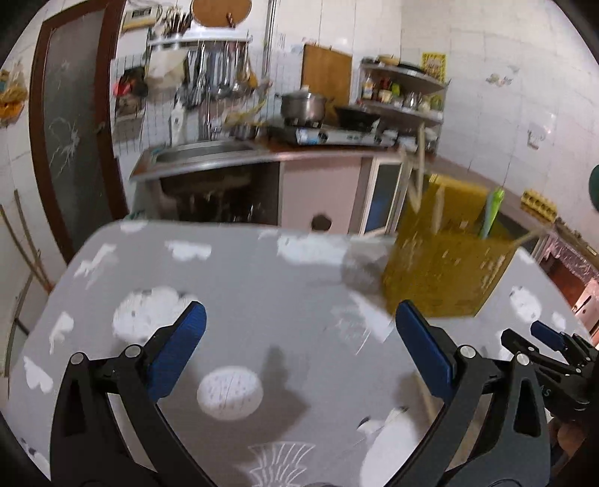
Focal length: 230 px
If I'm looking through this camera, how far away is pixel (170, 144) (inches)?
About 42.3 in
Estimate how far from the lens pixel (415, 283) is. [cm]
About 22.7 cm
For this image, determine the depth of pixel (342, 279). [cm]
About 30.8 cm
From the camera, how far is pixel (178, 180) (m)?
About 0.827 m
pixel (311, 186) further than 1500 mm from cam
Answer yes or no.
No
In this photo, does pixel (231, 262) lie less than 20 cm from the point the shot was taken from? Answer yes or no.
No
